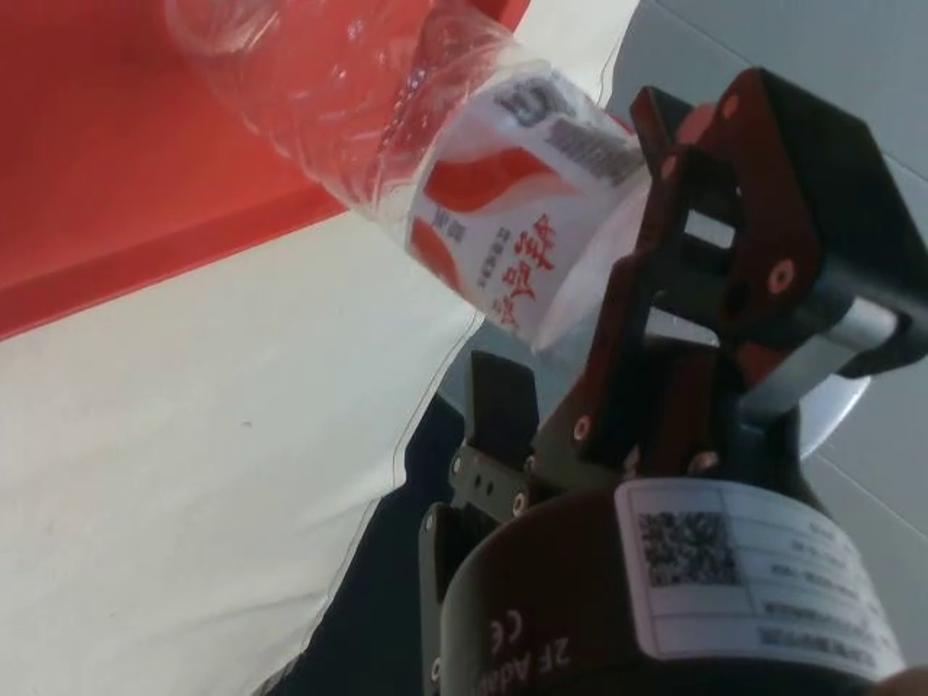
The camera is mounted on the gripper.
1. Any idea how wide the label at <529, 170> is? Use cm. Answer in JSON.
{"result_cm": 4.9}
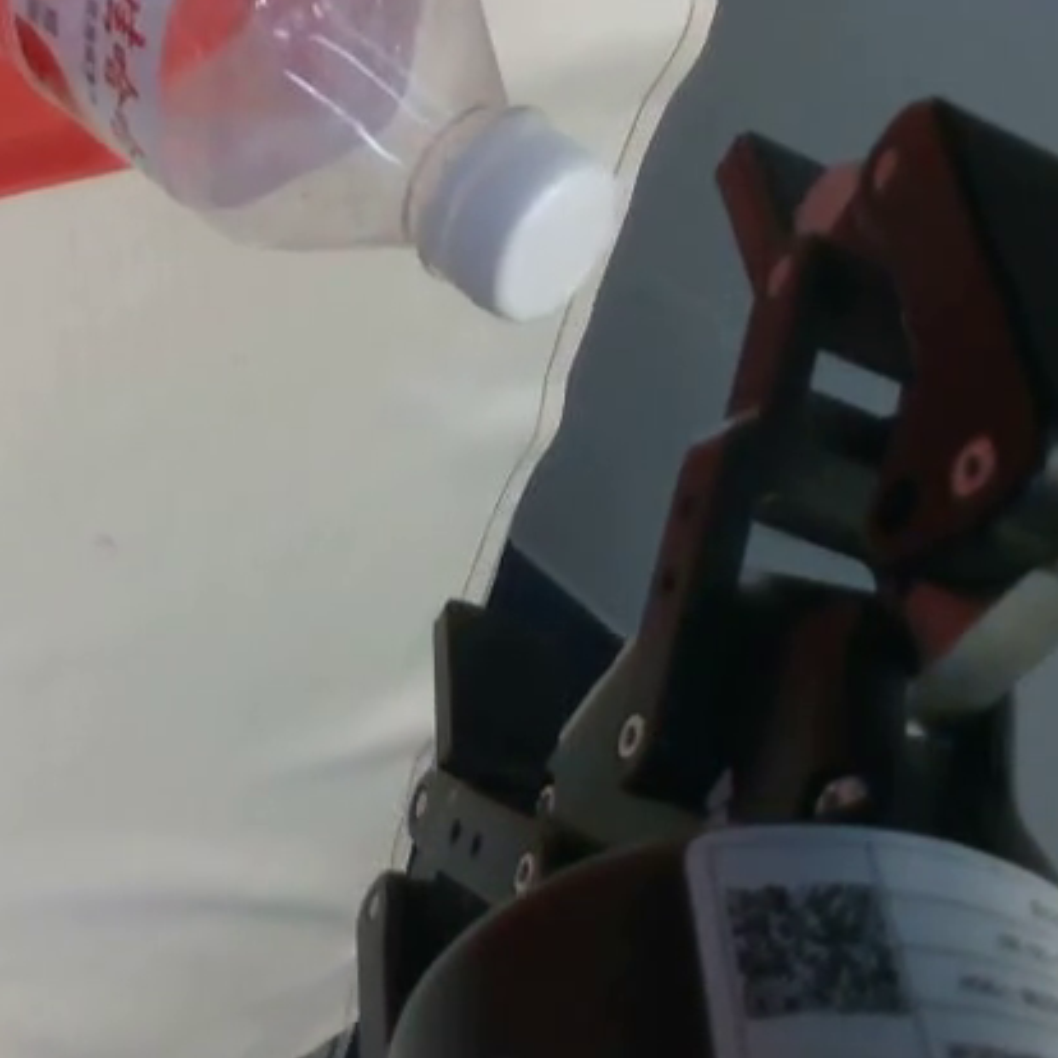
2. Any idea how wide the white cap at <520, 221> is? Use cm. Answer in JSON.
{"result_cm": 3.2}
